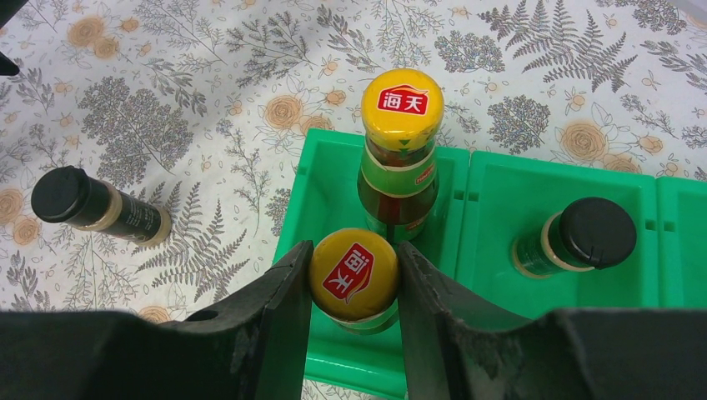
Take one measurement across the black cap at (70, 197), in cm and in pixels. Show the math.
True size ≈ 3.8 cm
Opposite edges: (67, 221), (74, 168)
Size in pixels = √((74 − 67)² + (221 − 168)²) = 53 px
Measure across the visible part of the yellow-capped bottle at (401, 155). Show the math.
True size ≈ 3.4 cm
Opposite edges: (363, 154), (435, 157)
Size in pixels = √((435 − 363)² + (157 − 154)²) = 72 px
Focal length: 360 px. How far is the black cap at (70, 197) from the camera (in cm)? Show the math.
Distance from the camera = focal length × true size ÷ size in pixels = 360 × 3.8 ÷ 53 = 25.8 cm
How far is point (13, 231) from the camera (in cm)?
35.8
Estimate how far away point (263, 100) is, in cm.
37.4
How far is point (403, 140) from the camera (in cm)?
14.0
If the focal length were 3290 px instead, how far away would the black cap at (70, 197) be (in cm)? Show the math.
Distance from the camera = focal length × true size ÷ size in pixels = 3290 × 3.8 ÷ 53 = 235.9 cm
